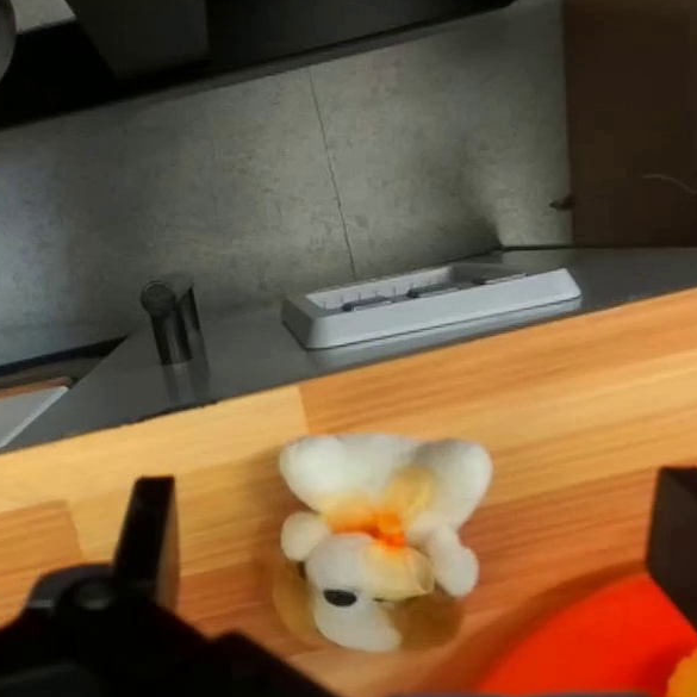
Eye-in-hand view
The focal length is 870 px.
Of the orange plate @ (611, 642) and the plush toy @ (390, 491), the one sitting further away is the orange plate.
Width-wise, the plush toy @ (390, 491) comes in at 46 millimeters.
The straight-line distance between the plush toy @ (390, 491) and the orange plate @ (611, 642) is 88 millimeters.
